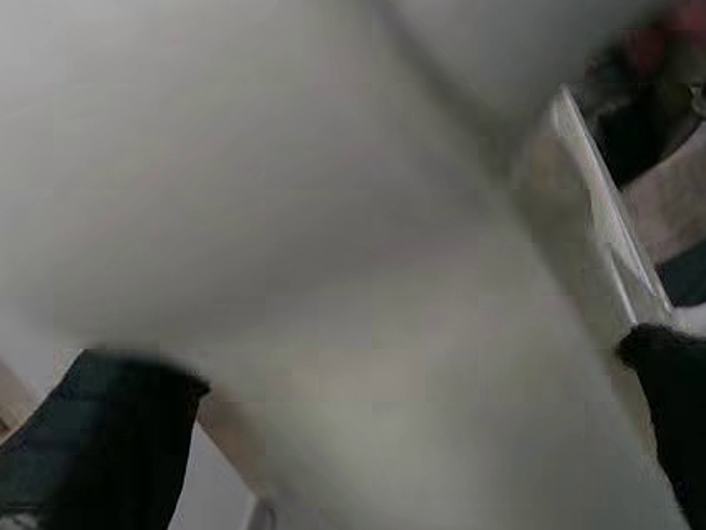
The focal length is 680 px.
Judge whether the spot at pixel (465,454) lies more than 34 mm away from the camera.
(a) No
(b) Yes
b
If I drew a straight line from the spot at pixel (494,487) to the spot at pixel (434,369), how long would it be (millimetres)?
18 mm.
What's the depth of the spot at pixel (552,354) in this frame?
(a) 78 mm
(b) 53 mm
a
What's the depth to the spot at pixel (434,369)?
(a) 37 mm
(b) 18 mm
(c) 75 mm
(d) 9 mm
c
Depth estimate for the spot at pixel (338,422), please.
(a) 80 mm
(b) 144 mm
a
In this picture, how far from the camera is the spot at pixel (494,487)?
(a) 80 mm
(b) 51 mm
a
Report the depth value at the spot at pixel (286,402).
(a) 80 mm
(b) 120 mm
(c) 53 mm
a
